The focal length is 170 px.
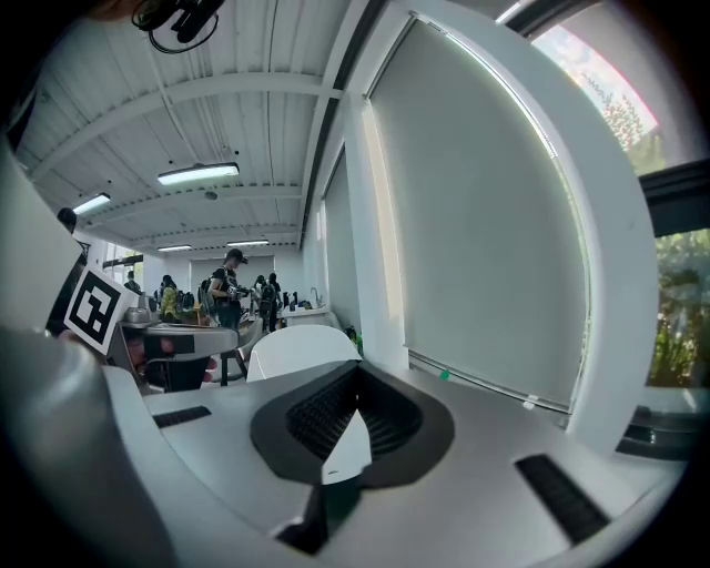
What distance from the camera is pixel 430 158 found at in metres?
0.574

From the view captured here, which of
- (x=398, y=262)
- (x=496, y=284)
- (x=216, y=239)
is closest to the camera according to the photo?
(x=496, y=284)

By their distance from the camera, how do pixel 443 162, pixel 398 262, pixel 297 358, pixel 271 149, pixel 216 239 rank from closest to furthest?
pixel 443 162 → pixel 398 262 → pixel 297 358 → pixel 271 149 → pixel 216 239

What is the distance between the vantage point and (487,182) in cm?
38.7

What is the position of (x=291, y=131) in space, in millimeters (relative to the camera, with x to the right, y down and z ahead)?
(-717, -1668, 1416)

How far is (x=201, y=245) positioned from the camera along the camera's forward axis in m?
2.996

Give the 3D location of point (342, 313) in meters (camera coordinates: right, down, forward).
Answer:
(-0.154, 0.351, 1.846)

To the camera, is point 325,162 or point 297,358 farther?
point 325,162

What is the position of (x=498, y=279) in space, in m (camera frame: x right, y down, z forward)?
(0.414, -0.009, 0.401)

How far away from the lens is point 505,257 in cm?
37.8

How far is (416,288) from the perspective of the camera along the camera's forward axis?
0.764m

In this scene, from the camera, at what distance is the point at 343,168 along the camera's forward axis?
5.242 ft

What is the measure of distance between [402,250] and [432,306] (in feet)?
1.084

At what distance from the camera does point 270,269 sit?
3455 mm

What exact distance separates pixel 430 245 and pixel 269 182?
2.680 m

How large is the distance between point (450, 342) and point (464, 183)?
580 mm

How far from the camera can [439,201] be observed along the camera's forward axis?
0.578m

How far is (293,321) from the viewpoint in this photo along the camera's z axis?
5.122 feet

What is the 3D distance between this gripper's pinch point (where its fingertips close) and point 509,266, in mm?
514

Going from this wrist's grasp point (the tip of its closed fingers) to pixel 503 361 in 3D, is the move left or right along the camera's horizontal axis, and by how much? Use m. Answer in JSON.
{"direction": "right", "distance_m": 0.447}

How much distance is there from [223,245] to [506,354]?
4.635m

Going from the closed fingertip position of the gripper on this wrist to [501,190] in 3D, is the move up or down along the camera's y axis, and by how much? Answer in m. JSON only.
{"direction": "up", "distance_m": 0.315}

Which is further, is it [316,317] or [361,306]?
[316,317]

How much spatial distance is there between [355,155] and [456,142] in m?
0.669

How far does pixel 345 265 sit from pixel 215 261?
3.512 m

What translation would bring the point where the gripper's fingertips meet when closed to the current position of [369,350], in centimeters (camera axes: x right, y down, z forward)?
(8.6, 33.1, 79.9)

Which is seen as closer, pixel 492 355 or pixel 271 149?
pixel 492 355
